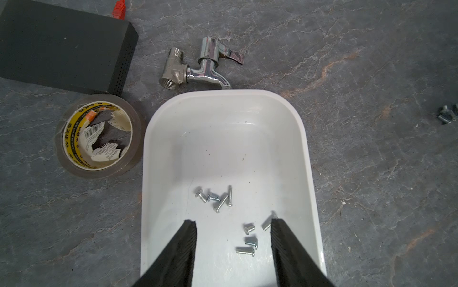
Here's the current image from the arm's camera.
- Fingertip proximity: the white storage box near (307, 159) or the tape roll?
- The white storage box
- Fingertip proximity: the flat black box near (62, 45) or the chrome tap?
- The chrome tap
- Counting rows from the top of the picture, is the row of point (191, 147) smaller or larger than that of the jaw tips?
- Smaller
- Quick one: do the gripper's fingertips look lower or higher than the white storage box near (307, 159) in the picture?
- Lower
